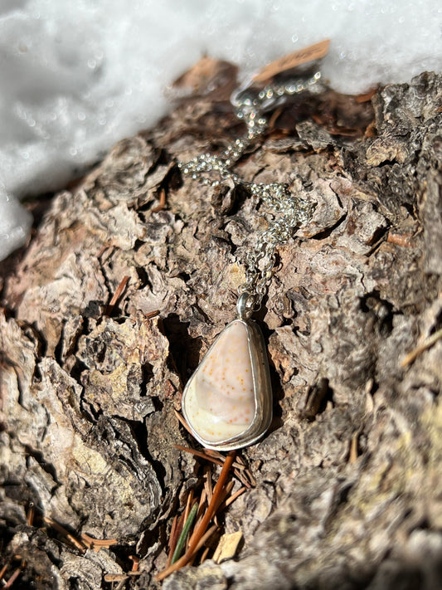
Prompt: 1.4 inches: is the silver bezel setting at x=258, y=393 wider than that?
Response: nope

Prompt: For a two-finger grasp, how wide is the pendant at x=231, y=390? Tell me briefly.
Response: Best guess: 0.7 inches.

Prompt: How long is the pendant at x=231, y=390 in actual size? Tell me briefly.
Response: 1.0 inches or so.

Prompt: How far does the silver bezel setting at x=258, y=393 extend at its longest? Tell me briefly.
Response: About 1.0 inches.

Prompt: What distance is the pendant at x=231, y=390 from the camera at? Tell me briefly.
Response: About 5.3 inches.

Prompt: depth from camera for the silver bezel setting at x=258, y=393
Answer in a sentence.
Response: The depth is 5.1 inches.

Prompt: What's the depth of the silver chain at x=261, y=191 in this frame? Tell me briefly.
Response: 5.7 inches, roughly.

